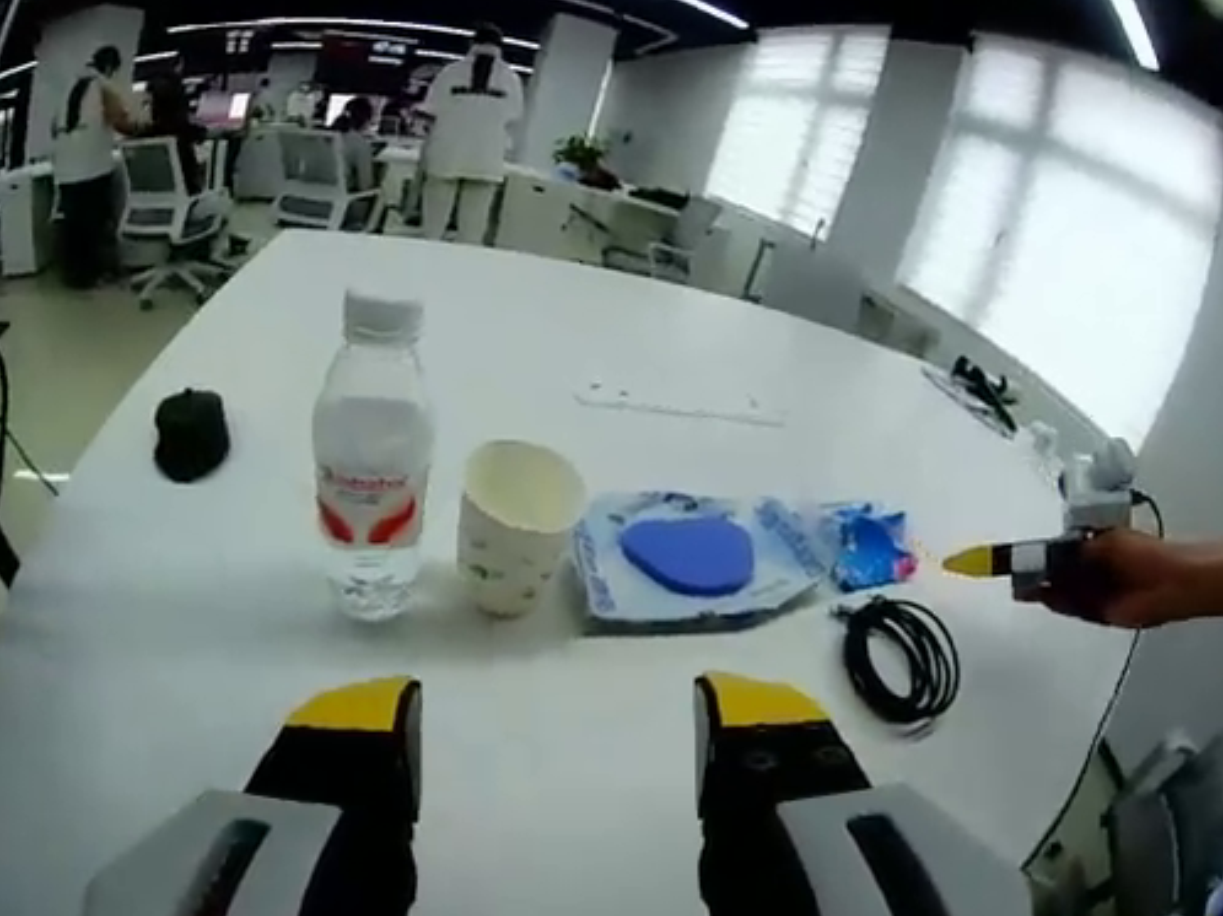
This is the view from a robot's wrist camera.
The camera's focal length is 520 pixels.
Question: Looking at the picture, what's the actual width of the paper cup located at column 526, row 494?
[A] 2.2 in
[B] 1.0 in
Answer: [A]

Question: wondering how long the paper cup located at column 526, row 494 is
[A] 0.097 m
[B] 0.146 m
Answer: [A]

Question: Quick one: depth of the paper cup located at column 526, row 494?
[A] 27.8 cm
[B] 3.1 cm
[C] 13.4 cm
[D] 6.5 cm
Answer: [A]

